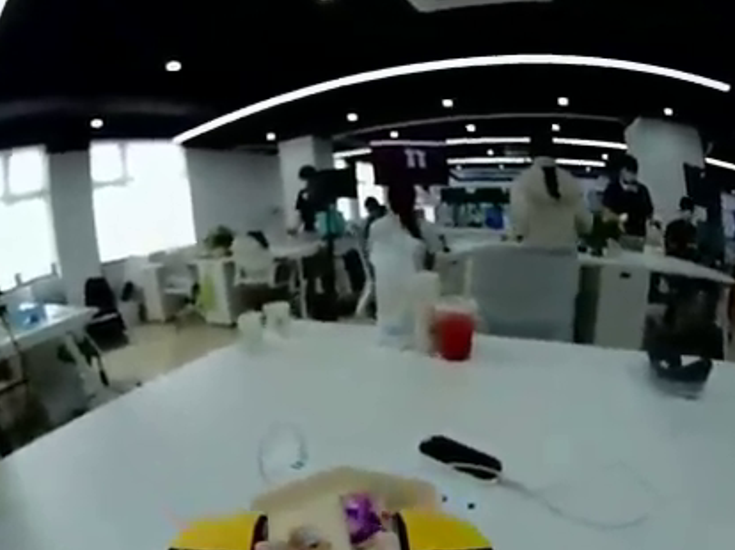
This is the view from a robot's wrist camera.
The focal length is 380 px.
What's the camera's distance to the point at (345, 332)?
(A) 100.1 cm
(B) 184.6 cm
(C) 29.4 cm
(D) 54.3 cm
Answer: (A)
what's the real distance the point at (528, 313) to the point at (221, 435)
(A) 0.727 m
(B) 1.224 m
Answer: (B)
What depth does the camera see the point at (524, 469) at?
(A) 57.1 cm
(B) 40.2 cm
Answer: (B)
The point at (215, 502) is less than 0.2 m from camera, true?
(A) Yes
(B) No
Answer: (B)
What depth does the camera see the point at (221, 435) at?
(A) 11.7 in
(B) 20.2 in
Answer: (B)
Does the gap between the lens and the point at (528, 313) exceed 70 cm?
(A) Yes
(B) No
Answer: (A)
